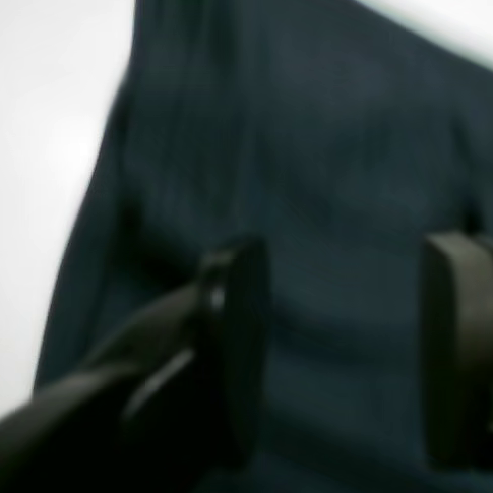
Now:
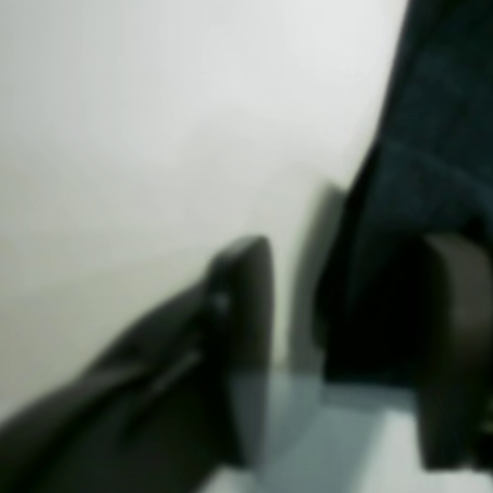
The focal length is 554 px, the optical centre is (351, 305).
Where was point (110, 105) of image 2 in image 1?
out of view
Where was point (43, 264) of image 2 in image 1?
out of view
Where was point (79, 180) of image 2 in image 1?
out of view
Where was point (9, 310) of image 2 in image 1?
out of view
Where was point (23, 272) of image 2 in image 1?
out of view
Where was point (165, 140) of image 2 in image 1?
out of view
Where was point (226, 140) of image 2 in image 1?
out of view
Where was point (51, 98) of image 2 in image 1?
out of view
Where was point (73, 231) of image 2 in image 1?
out of view
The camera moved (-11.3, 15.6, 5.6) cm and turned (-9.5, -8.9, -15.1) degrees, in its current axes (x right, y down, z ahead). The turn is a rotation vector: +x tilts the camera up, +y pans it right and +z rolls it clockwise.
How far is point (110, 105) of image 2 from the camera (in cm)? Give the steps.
Same point in image 1: out of view, so can't triangulate
Estimated depth ≈ 10.2 cm
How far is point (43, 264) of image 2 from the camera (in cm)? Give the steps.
Same point in image 1: out of view, so can't triangulate
Estimated depth ≈ 10.2 cm
